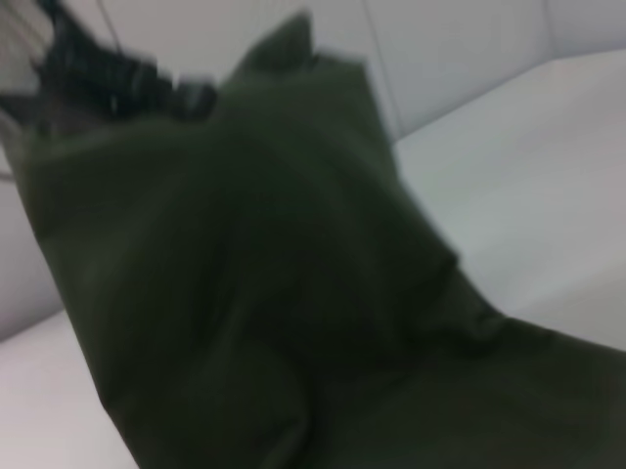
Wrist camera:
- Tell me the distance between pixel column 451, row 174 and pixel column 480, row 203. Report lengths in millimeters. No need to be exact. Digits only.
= 128
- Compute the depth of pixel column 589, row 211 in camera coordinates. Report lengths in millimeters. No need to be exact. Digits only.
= 503
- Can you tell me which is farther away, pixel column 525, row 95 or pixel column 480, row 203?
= pixel column 525, row 95
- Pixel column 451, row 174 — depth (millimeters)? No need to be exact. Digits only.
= 723
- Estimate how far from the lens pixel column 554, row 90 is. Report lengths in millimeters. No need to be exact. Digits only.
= 928
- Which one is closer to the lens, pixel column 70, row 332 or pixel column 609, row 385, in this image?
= pixel column 609, row 385
